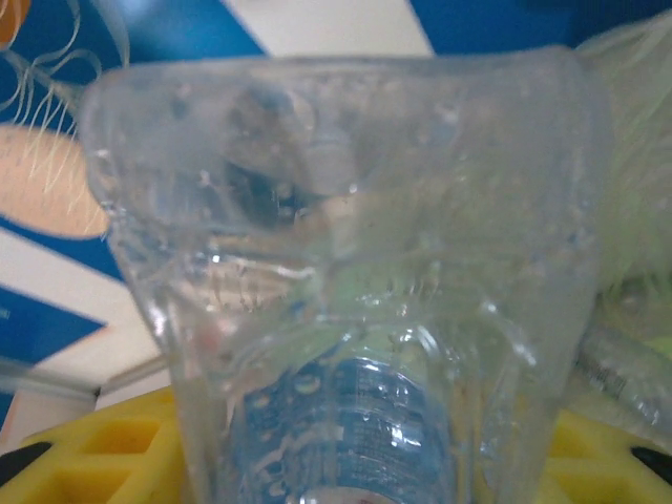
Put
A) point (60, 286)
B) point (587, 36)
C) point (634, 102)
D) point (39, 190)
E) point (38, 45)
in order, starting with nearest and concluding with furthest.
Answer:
point (634, 102) < point (38, 45) < point (587, 36) < point (39, 190) < point (60, 286)

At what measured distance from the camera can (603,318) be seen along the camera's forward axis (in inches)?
15.71

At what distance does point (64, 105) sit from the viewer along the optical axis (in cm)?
39.0

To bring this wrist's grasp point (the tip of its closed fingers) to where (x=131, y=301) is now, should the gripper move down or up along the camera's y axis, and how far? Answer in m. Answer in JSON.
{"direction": "down", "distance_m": 0.048}

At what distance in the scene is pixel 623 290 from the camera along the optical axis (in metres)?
0.39

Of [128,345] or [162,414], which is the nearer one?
[162,414]

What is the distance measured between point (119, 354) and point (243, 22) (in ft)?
2.29

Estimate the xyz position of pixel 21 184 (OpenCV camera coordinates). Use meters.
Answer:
(-0.351, -0.076, 0.459)

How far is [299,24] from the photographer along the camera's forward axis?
0.35 metres

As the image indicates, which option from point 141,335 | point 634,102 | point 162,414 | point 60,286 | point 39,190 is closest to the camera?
point 162,414

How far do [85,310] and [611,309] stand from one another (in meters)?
0.74

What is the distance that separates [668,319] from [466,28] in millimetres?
320

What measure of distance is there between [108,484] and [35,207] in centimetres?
54.3

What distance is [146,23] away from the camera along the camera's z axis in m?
0.34

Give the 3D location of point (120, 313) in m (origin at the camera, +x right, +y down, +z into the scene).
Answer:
(-0.360, 0.104, 0.691)

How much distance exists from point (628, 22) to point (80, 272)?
2.349 feet

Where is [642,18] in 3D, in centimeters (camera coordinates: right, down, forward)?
(27.9, -21.2, 37.2)

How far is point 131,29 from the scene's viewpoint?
343 mm

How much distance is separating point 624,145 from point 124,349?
2.738ft

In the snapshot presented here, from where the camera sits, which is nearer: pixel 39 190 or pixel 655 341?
pixel 655 341

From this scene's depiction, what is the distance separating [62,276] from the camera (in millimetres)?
600

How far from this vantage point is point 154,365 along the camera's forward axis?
2.644 ft

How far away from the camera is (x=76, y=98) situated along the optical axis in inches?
15.20

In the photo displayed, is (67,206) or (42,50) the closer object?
(42,50)

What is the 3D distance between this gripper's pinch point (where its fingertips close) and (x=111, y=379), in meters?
0.95

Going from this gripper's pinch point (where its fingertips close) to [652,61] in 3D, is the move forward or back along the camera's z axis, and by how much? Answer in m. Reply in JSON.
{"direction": "forward", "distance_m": 0.123}

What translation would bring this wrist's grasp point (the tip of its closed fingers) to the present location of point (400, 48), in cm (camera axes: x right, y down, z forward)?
(6.0, -22.1, 28.4)
